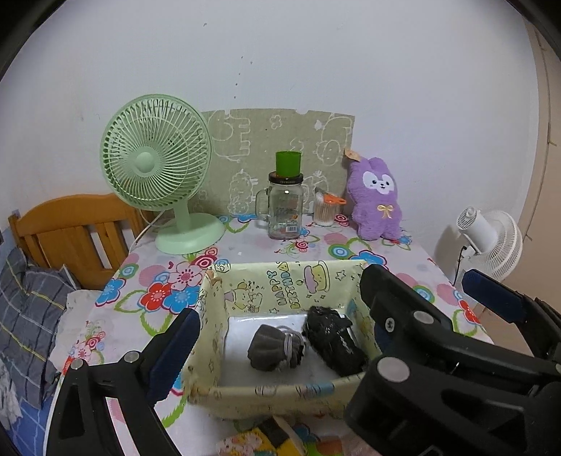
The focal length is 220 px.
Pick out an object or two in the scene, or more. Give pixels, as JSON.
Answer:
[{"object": "grey plaid pillow", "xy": [27, 307]}]

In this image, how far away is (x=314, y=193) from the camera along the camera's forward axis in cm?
59.9

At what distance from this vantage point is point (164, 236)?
0.463 m

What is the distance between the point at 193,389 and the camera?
11.9 cm

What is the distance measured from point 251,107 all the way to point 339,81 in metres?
0.229

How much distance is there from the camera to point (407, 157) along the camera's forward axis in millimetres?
562

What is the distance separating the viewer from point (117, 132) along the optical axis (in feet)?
0.892

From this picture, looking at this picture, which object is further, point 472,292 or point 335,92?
point 335,92

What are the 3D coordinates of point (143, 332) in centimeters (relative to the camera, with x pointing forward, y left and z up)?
(25.7, 20.6, -14.8)

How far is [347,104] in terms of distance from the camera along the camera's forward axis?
0.491 m

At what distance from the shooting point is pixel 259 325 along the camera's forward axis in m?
0.273

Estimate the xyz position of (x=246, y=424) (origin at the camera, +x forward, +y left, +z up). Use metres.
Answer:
(0.162, 0.037, -0.202)

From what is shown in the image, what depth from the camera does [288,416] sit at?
16.0 cm

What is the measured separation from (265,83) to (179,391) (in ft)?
1.991

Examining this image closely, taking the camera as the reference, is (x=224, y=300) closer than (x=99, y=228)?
Yes

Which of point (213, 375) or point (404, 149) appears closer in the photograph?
point (213, 375)

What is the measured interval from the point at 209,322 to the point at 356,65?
2.052 ft

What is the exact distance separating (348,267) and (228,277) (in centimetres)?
14.5
